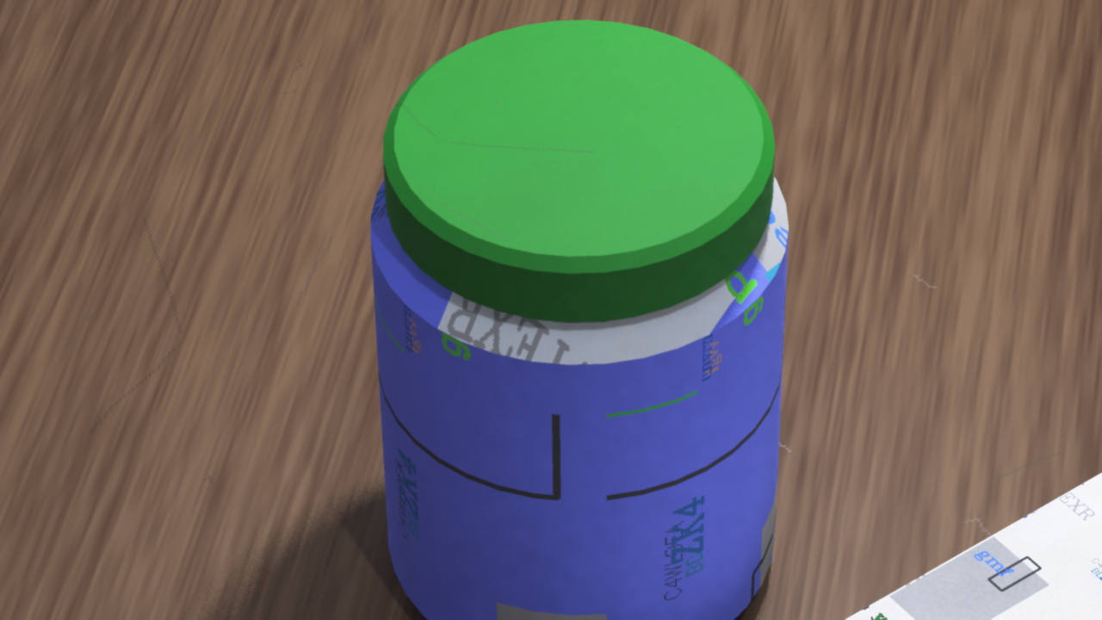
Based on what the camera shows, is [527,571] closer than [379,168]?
Yes

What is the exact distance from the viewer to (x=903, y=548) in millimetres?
695

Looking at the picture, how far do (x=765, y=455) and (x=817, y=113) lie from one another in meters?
0.154

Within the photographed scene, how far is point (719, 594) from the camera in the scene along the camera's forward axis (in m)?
0.664

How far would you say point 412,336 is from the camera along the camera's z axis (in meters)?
0.626

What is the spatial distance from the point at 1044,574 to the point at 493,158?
0.138 m

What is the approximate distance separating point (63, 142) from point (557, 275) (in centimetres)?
21.6

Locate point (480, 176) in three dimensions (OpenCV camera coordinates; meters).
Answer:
(-0.012, -0.023, 0.617)

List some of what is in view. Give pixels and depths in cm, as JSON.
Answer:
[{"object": "jar", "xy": [579, 329], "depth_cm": 61.2}]

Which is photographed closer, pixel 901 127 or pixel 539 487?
pixel 539 487

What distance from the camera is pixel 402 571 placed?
67.7 cm

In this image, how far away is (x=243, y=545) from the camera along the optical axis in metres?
0.697

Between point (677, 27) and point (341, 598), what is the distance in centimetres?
18.7

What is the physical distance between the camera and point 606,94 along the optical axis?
2.077 feet

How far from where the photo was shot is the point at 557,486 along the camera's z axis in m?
0.632

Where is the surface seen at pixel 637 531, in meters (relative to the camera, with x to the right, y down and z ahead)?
(0.015, 0.039, 0.641)

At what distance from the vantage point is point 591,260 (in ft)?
1.974
